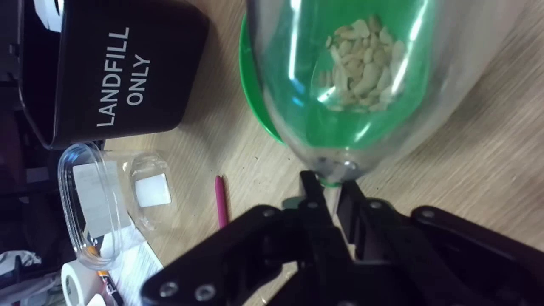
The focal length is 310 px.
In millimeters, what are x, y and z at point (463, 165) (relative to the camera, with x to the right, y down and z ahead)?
(148, 9, 242)

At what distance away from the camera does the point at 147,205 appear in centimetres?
56.1

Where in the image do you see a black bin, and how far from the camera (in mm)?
(127,76), 327 mm

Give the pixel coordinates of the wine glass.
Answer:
(340, 155)

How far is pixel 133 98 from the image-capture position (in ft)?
1.152

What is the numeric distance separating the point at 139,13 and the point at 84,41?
0.058 metres

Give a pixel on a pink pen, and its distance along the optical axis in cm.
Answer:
[221,199], 41.8 cm

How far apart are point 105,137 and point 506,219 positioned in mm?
396

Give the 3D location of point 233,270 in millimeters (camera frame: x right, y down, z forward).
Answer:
(-12, 36, 97)

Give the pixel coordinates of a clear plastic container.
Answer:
[68,199]

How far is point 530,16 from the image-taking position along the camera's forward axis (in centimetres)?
20.6

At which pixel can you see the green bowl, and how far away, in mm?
[251, 85], 270 mm

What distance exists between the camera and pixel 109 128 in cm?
35.4

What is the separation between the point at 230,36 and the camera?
0.382m

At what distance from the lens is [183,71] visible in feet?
1.255

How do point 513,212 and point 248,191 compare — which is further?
point 248,191

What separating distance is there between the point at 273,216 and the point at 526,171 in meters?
0.204

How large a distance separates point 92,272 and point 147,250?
0.840 feet

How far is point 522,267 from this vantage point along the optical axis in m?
0.092

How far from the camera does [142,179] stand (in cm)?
56.3

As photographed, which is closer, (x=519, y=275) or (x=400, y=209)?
(x=519, y=275)

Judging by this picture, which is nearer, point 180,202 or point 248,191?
point 248,191
